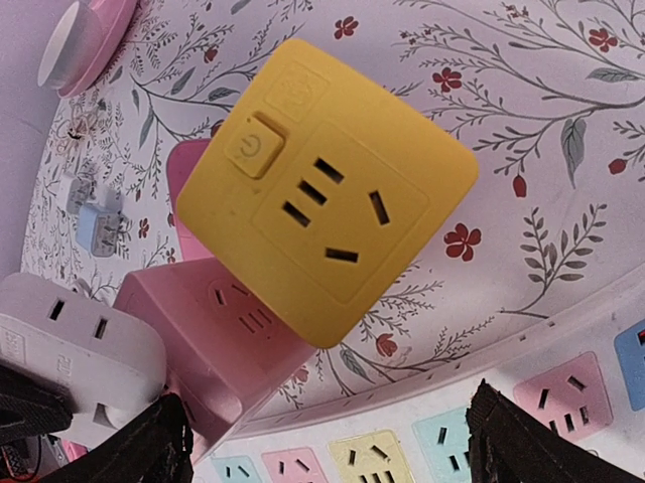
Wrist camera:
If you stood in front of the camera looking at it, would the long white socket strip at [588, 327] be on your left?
yes
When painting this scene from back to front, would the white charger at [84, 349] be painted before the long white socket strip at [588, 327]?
no
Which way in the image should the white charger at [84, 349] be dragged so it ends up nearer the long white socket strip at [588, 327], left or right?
right
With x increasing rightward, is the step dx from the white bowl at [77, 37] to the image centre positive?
yes
